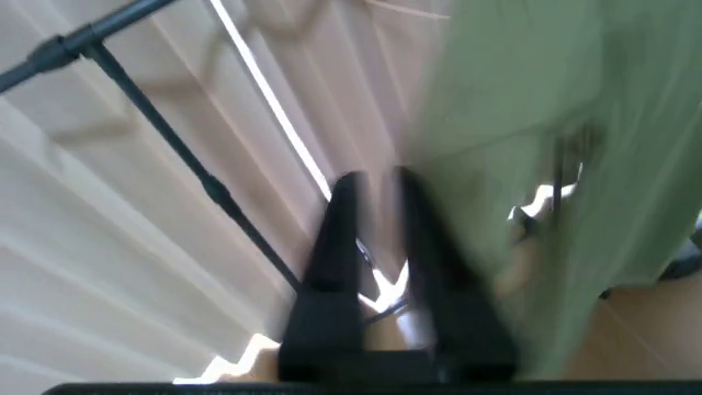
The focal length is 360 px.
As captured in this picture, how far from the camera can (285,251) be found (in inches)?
40.96

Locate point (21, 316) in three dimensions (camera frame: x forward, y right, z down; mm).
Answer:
(899, -817, 305)

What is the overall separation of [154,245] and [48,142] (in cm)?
32.8

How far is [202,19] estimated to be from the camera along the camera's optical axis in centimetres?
59.8

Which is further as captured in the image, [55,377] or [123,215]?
[55,377]

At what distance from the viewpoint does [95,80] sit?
0.654m

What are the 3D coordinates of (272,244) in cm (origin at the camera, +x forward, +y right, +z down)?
(99.8, -20.4, 13.3)

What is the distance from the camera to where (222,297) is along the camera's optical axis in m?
1.078

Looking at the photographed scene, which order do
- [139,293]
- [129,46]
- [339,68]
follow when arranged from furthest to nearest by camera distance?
[139,293]
[339,68]
[129,46]

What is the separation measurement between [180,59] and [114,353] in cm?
93.6

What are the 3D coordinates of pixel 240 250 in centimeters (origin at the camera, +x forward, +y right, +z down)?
(101.3, -29.7, 15.4)

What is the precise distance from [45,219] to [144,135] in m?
0.287

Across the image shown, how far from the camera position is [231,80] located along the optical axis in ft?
2.274

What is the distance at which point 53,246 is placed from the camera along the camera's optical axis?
79.8cm

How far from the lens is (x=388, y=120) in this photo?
0.893 metres

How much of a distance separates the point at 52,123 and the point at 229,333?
32.98 inches

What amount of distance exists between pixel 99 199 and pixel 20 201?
13.8cm

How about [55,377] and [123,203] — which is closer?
[123,203]

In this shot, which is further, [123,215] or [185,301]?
[185,301]

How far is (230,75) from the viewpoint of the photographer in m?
0.683

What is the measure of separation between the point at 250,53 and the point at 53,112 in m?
0.365

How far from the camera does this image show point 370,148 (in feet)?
3.026

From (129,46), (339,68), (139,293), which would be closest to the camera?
(129,46)
